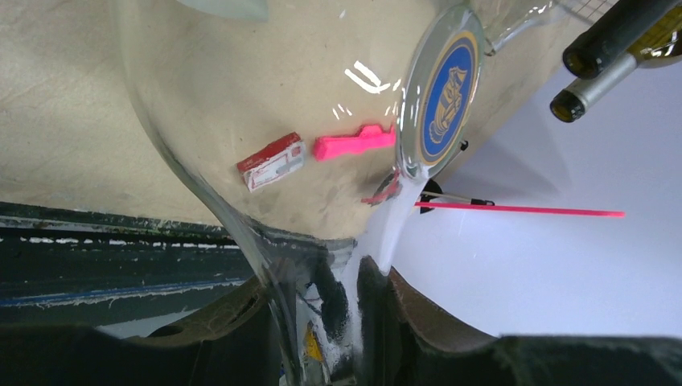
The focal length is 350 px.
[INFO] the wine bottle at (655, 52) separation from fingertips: 34.8 cm
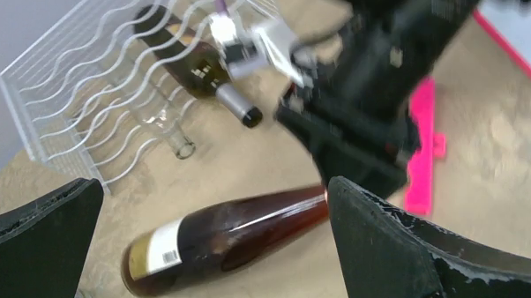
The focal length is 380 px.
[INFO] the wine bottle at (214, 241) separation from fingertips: 21.9 cm
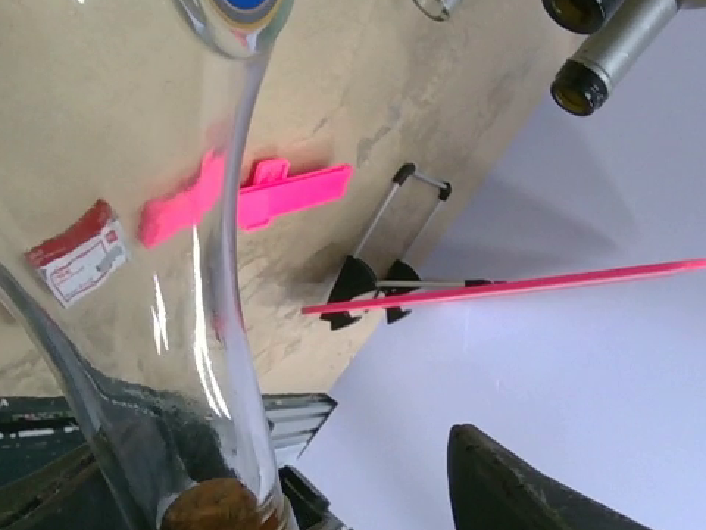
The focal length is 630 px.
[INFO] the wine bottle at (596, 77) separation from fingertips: 26.9 cm
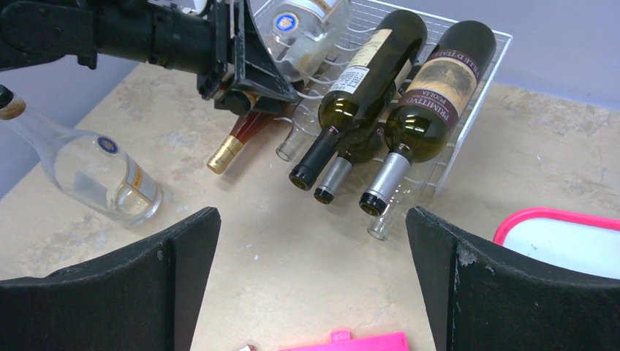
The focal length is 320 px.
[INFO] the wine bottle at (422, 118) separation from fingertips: 24.4 cm
